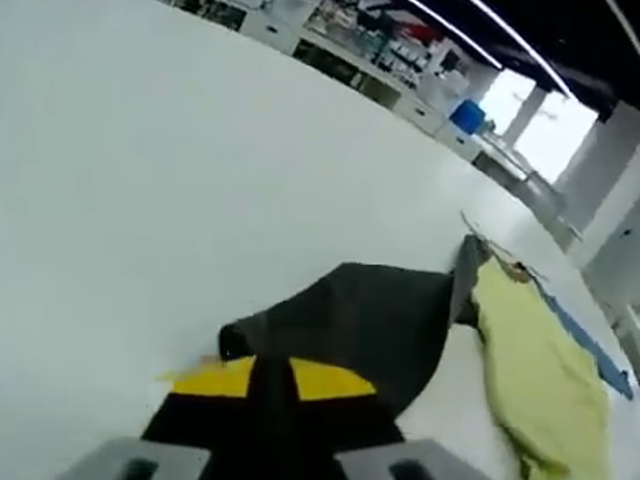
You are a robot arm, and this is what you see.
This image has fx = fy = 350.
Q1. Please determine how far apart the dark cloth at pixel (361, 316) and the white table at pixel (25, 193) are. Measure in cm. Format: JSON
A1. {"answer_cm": 22.2}

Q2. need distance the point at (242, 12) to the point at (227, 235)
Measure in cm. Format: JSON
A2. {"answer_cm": 221.5}

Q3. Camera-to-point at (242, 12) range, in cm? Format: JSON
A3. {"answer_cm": 184.1}

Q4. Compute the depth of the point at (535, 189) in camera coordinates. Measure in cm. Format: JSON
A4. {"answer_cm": 256.8}

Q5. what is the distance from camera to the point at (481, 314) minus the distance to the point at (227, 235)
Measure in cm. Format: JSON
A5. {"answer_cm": 8.5}

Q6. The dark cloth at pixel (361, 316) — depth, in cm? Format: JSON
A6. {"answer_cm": 21.9}

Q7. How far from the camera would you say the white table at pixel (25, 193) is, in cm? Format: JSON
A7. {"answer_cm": 14.7}

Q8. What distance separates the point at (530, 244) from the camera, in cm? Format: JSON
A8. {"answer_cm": 74.2}

